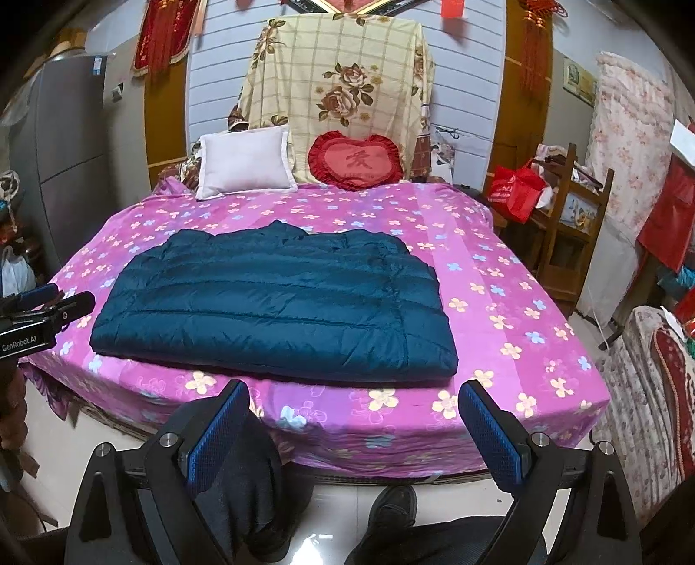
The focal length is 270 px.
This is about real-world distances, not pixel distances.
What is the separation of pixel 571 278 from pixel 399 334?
1356 millimetres

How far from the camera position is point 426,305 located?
33.6 cm

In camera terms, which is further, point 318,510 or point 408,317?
point 318,510

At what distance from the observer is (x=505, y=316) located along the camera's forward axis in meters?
0.463

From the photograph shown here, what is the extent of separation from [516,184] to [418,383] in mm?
1252

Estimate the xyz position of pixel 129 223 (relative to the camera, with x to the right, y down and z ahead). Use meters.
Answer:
(-0.796, -0.309, 0.690)

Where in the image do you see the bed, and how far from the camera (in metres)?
[500, 313], 0.469 metres

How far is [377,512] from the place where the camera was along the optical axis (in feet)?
1.614

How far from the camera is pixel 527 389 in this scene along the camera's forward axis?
0.328 meters

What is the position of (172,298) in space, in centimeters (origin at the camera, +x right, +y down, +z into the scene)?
(-24.3, -1.4, 31.0)

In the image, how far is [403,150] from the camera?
3.647ft

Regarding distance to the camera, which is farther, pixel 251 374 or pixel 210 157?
pixel 210 157

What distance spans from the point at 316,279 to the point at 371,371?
0.139 meters

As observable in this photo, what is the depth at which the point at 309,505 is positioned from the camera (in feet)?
1.738

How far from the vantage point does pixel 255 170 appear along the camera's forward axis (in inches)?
37.67

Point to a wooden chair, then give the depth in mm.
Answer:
[565,244], 1032 mm

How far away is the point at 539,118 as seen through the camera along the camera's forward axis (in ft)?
3.180

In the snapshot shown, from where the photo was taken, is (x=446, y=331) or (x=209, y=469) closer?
(x=209, y=469)

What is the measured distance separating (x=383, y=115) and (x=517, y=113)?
80.4 cm
